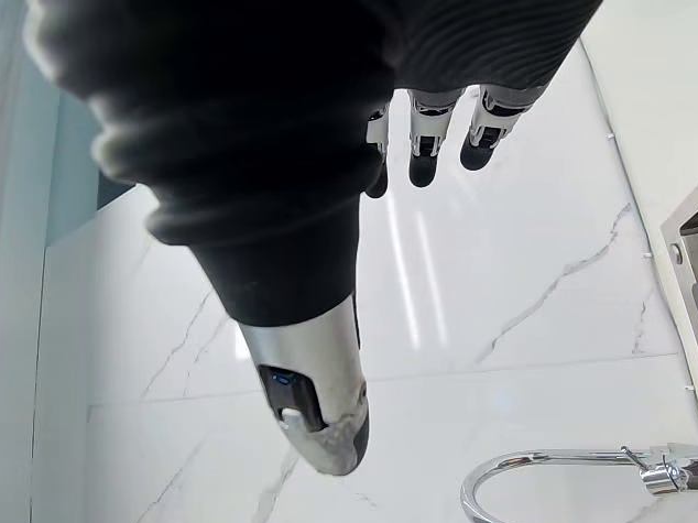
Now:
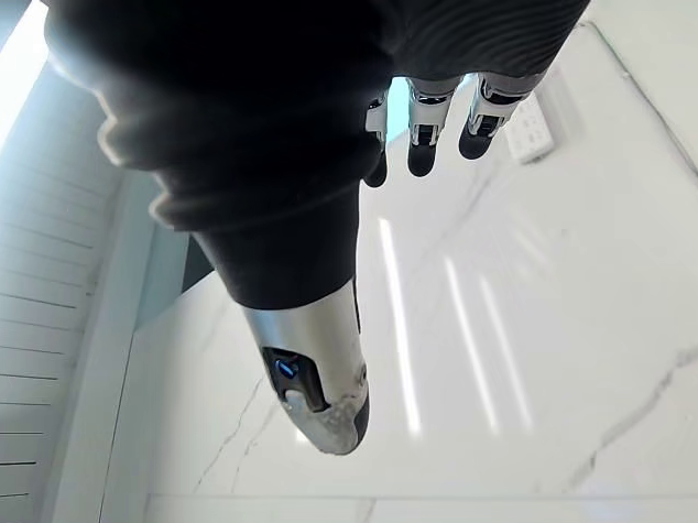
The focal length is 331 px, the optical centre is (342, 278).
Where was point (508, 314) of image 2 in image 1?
[440, 231]
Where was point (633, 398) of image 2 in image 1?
[527, 298]
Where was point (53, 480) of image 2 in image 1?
out of view
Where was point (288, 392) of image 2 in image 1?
on the gripper
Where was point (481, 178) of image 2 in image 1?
hidden
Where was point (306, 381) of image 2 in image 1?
on the gripper
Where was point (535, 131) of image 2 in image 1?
hidden
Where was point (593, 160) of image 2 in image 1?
hidden
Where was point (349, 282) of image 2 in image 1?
on the gripper
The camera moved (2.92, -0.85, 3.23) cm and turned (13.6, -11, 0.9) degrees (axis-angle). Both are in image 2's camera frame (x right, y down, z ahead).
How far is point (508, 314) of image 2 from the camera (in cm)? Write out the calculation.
Match in image 1: (440, 231)
Lens distortion: small
With the camera's turn undone = (440, 231) rotated by (-13.6, 11, -0.9) degrees = (513, 307)
Parallax in y = 307 − 314 = -7 px, too small to triangulate
Estimated depth ≈ 60.5 cm
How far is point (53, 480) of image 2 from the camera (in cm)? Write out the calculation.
Match in image 1: out of view, so can't triangulate
Estimated depth ≈ 149.9 cm
